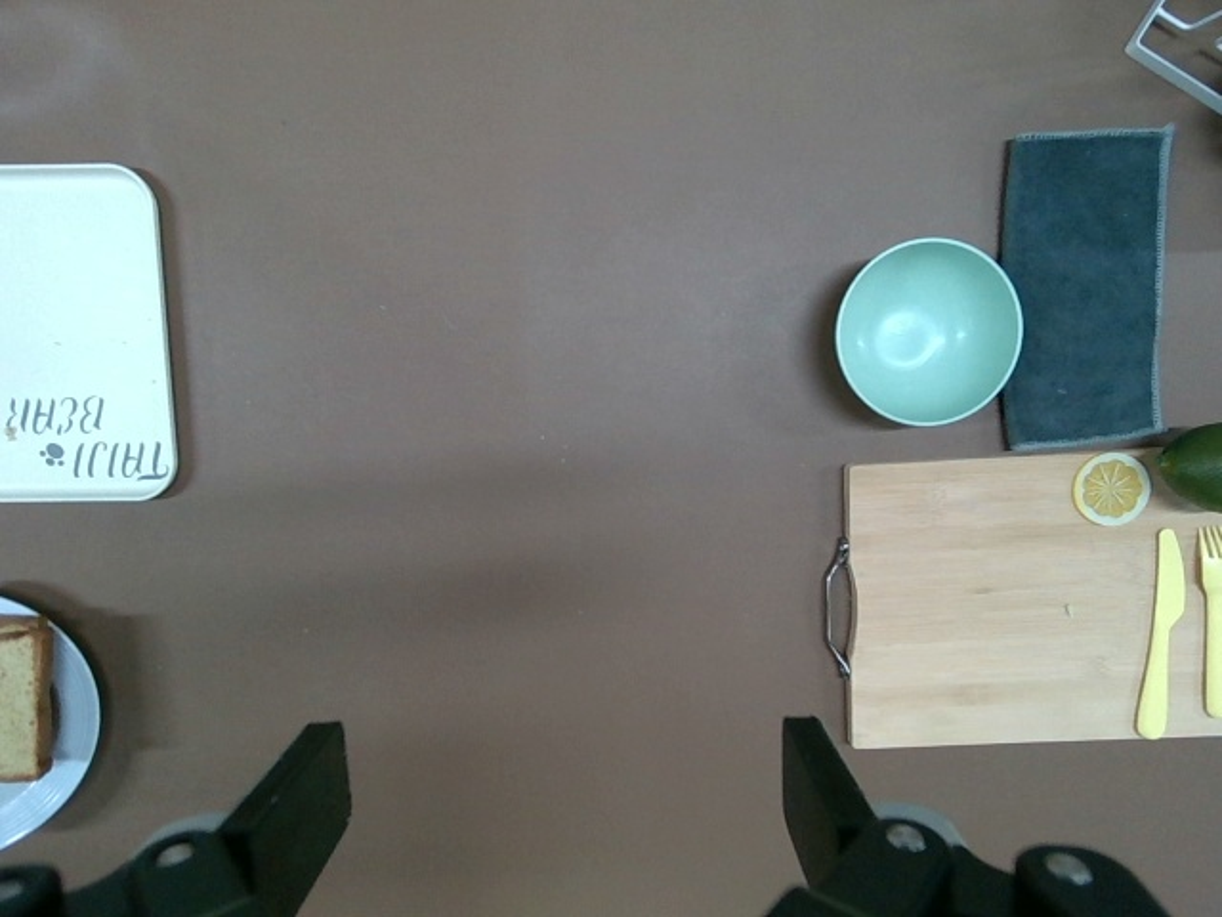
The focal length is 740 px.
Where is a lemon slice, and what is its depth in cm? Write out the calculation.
Pixel: (1114, 482)
Edge pixels: (1074, 489), (1150, 489)
Span in the image = 1150 - 1074 = 76 px
Actual span ≈ 5.9 cm
Distance from the camera = focal length × actual span / span in the image = 740 × 5.9 / 76 = 57.4 cm
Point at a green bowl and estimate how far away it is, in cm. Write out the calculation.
Pixel: (930, 316)
Edge pixels: (929, 239), (929, 425)
Span in the image = 425 - 239 = 186 px
Actual span ≈ 13.3 cm
Distance from the camera = focal length × actual span / span in the image = 740 × 13.3 / 186 = 52.9 cm
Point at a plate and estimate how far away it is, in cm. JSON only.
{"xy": [41, 793], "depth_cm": 61.9}
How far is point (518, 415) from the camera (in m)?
0.593
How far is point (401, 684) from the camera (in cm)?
62.1
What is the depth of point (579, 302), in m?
0.583
